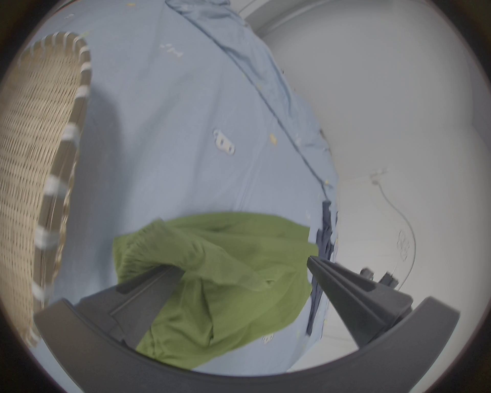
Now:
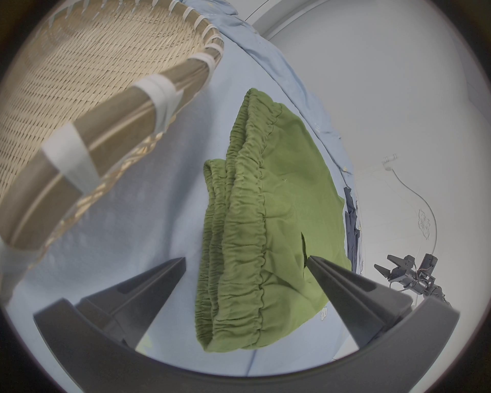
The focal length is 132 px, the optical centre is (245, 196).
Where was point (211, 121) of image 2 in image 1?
[123, 179]
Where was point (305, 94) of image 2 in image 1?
[289, 101]
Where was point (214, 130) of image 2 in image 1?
[126, 190]
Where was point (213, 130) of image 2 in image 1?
[124, 191]
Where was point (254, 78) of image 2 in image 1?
[217, 87]
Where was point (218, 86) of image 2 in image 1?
[146, 117]
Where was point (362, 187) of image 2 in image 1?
[345, 198]
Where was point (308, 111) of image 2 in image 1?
[290, 121]
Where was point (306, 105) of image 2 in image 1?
[288, 113]
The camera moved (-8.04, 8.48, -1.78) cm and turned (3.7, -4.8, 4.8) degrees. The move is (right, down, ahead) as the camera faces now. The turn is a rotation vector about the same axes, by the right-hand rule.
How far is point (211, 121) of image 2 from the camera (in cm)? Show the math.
Same point in image 1: (123, 179)
Lens distortion: too large to triangulate
Estimated depth: about 13.5 cm
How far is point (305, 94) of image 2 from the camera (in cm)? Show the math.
Same point in image 1: (289, 101)
Lens distortion: too large to triangulate
Estimated depth: about 43.2 cm
